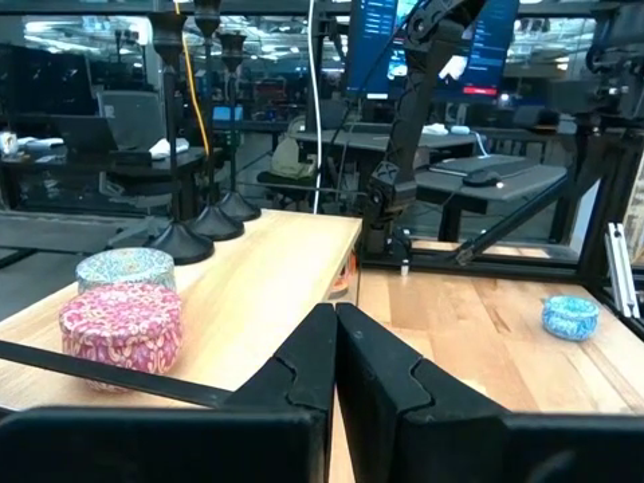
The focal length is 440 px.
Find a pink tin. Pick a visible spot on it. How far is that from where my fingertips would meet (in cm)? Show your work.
Where the fingertips would meet: at (331, 322), depth ~ 11.0 cm
Pink tin: at (121, 328), depth ~ 21.3 cm
Ahead = object depth - fingertip depth = 21.3 - 11.0 = 10.3 cm
Right of the fingertips ~ -9.3 cm
Down from the fingertips ~ 2.1 cm
Total distance = sqrt(ahead**2 + right**2 + down**2) = sqrt(10.3**2 + (-9.3)**2 + 2.1**2) = 14.0 cm
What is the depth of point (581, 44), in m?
3.237
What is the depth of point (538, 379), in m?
0.489
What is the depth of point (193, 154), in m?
2.390
